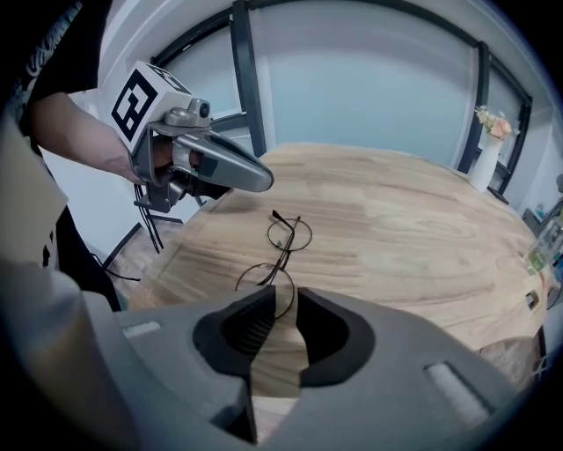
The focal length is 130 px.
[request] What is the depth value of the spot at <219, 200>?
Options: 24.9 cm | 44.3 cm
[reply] 24.9 cm
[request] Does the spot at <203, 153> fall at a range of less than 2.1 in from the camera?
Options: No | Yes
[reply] No
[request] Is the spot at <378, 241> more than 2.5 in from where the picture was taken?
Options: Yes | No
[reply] Yes
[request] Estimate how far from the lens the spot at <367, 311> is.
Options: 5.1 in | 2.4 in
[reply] 2.4 in
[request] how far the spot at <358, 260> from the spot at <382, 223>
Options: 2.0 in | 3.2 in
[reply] 3.2 in
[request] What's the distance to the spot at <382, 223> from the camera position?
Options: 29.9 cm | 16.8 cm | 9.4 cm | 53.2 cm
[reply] 16.8 cm
